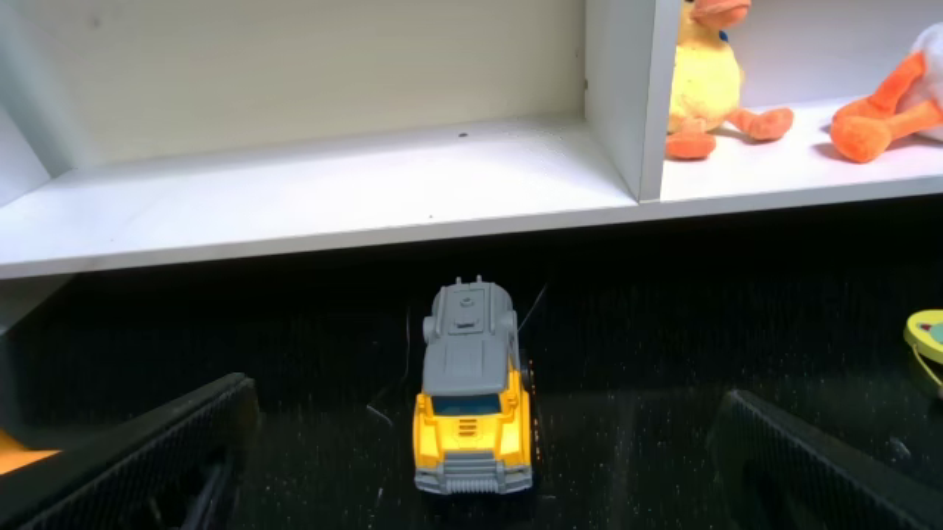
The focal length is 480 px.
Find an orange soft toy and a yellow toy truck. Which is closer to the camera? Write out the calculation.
Orange soft toy: at (899, 112), depth ≈ 31.1 cm
Yellow toy truck: at (473, 402), depth ≈ 22.4 cm
Comparison: 22.4 < 31.1
Answer: yellow toy truck
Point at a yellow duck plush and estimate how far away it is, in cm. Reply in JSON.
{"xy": [709, 74], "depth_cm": 34.3}
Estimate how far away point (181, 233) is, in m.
0.337
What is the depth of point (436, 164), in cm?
37.8
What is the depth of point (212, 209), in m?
0.362
